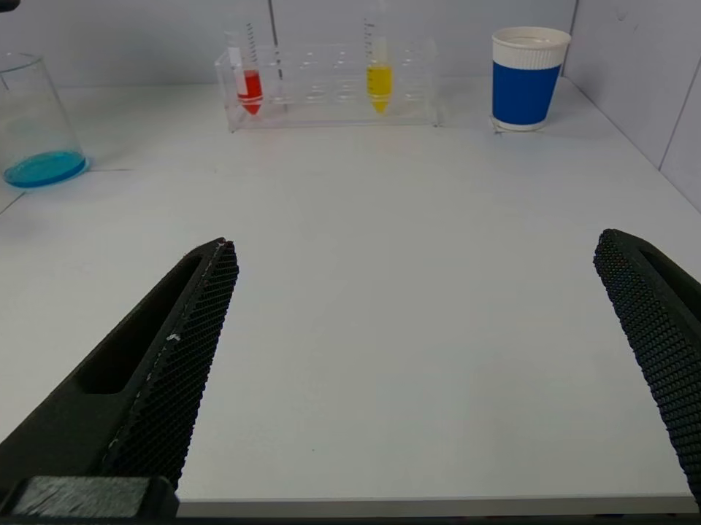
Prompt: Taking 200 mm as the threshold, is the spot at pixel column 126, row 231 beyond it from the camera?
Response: Yes.

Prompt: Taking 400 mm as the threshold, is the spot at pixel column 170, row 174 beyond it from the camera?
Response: Yes.

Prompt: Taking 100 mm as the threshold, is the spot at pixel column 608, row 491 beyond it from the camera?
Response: Yes.

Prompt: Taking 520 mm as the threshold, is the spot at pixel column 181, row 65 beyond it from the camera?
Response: Yes.

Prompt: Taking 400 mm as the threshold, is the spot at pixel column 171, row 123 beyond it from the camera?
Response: Yes.

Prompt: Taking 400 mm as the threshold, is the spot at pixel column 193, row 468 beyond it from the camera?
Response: No.

